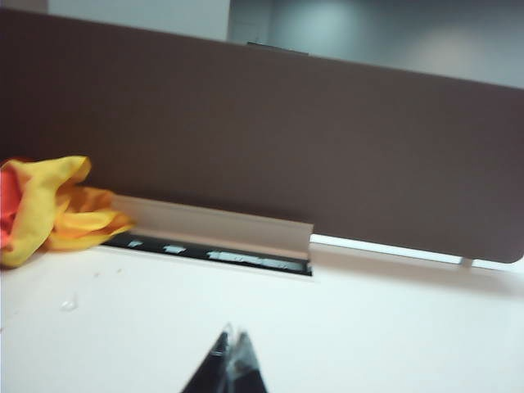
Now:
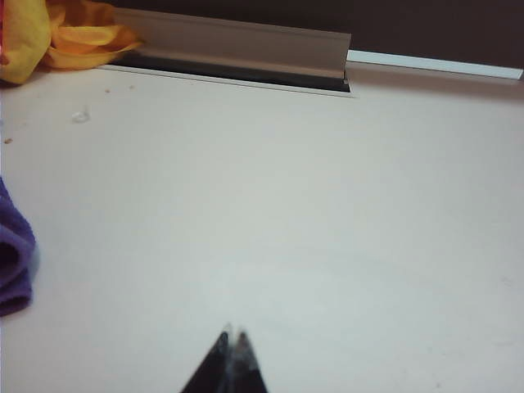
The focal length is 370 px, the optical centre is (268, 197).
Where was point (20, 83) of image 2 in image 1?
[18, 266]
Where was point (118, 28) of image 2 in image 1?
[114, 214]
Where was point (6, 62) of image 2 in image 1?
[11, 250]
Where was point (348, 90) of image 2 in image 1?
[310, 274]
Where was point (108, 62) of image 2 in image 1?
[101, 243]
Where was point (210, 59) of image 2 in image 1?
[192, 238]
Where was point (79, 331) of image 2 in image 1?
out of view
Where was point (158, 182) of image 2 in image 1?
[134, 380]
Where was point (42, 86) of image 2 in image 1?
[38, 269]
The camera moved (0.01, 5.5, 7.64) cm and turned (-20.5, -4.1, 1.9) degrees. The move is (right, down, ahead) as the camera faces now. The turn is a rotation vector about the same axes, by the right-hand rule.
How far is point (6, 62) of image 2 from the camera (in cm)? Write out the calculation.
In image 1: (11, 250)
Lens distortion: small
Without the rotation = (11, 250) rotated by (20.5, 4.1, -1.9) degrees = (46, 124)
Parallax in y = 124 - 62 = 62 px
Pixels from centre = 124 - 197 = -73 px
Depth = (focal length * move down - pixels from centre * move ahead) / parallax = (370 * 5.5 - (-73) * 7.64) / 62 = (2035 - (-557.72)) / 62 = 2592.72 / 62 = 41.8 cm
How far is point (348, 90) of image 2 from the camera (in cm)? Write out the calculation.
In image 1: (310, 274)
Lens distortion: small
Without the rotation = (310, 274) rotated by (20.5, 4.1, -1.9) degrees = (337, 138)
Parallax in y = 138 - 90 = 48 px
Pixels from centre = 138 - 197 = -59 px
Depth = (focal length * move down - pixels from centre * move ahead) / parallax = (370 * 5.5 - (-59) * 7.64) / 48 = (2035 - (-450.76)) / 48 = 2485.76 / 48 = 51.8 cm
